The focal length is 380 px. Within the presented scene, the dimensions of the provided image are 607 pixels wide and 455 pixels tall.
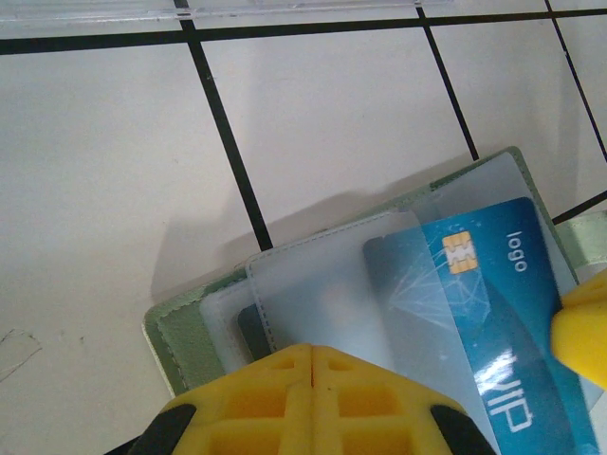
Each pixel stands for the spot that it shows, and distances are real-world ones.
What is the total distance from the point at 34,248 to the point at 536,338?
5.25 inches

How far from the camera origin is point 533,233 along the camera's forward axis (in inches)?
4.23

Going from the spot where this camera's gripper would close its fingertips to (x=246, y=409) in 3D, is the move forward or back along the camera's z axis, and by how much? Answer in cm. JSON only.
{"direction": "back", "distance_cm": 2.1}

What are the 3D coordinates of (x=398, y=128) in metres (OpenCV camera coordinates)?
(0.036, -0.037, 0.138)

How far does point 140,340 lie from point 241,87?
0.077 m

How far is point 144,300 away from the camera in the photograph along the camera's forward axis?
0.303ft

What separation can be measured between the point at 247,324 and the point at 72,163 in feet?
0.190

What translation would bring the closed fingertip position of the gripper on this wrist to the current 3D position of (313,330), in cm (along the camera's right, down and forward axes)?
(0.2, -0.8, 0.3)

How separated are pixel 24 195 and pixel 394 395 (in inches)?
3.59

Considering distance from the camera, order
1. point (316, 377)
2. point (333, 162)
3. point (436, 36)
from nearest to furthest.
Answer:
1. point (316, 377)
2. point (333, 162)
3. point (436, 36)

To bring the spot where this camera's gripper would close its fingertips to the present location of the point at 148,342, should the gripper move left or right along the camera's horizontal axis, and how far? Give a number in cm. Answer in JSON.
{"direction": "left", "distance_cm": 3.9}

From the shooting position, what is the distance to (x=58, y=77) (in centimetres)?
9.3

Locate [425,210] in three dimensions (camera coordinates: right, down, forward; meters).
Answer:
(0.040, -0.006, 0.121)

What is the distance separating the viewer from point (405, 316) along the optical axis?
0.340 feet

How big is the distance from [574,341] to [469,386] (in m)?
0.031

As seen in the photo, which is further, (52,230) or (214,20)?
(214,20)

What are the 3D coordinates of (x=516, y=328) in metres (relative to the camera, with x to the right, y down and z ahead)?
(0.062, 0.028, 0.107)

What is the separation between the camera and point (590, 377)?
0.098 metres

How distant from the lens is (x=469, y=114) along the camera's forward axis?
0.157 m

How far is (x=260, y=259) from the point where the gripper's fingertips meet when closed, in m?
0.029

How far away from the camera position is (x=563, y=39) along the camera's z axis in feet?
0.660

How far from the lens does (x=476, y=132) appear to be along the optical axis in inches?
6.17

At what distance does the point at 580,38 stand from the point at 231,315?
246 mm

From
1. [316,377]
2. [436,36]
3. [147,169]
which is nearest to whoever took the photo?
[316,377]

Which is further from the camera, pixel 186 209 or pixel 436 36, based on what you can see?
pixel 436 36

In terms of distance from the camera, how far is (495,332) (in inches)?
4.16

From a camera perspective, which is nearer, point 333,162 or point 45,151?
point 45,151
